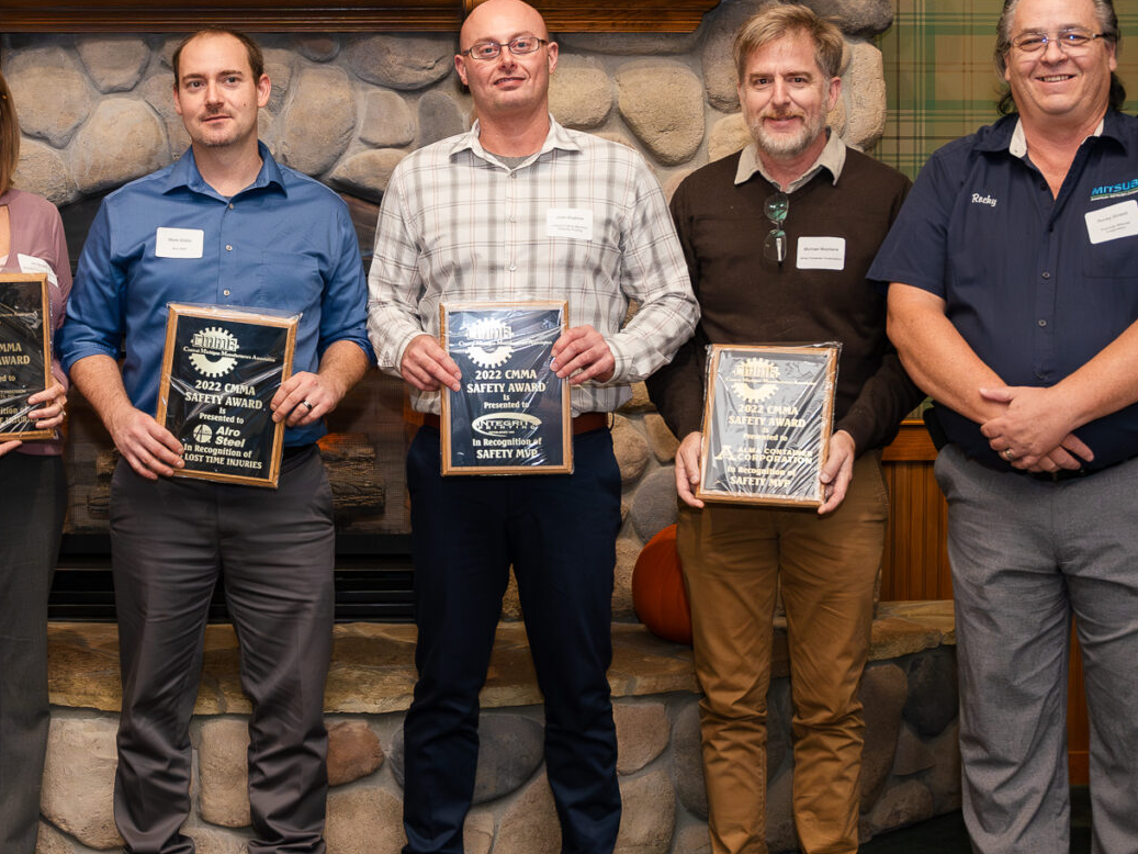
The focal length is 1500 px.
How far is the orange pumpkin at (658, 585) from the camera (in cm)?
346.9
